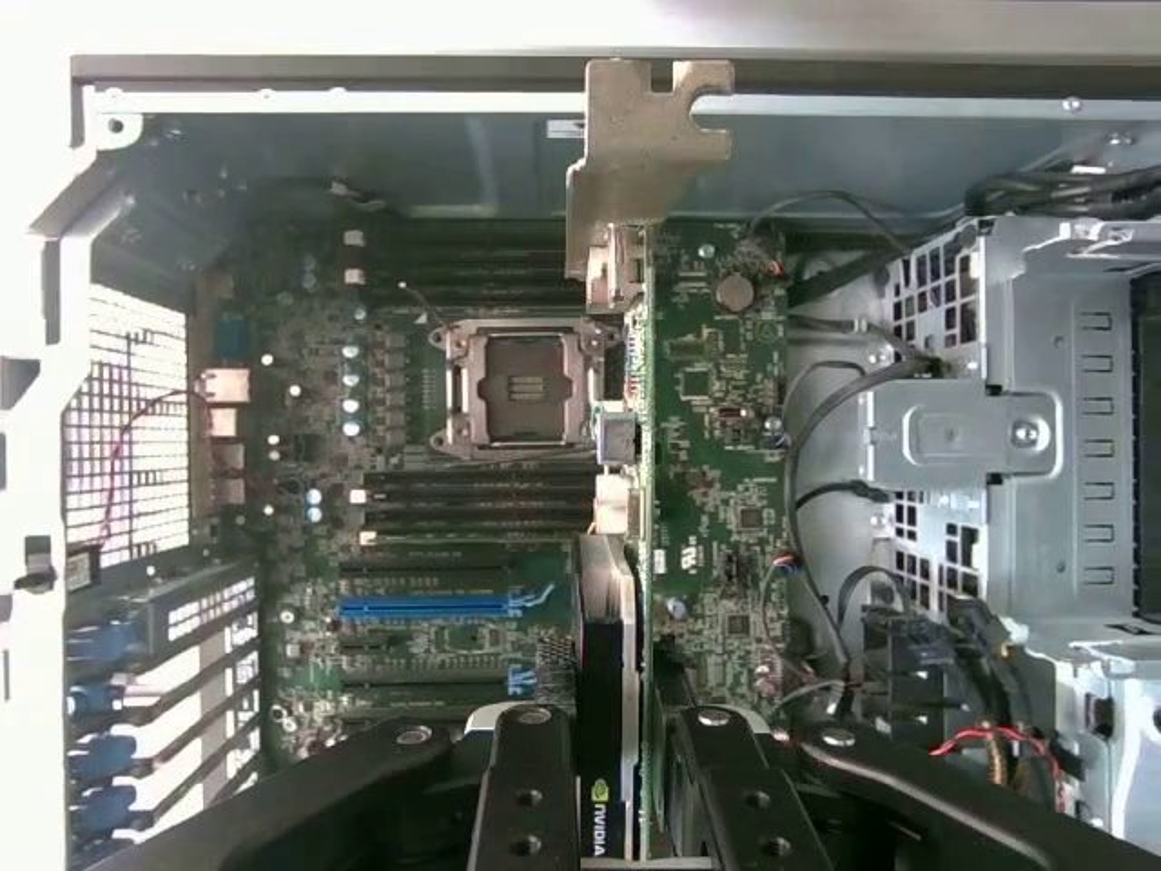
Q: Is the silver bracket at (940, 434) small enough across to fit a 3 inches opening? Return a boolean.
A: true
Q: How long is it, the silver bracket at (940, 434), in inches? No need to be exact.
A: 3
Q: What is the distance between the camera and the processor socket, in inches? No need to be exact.
A: 15
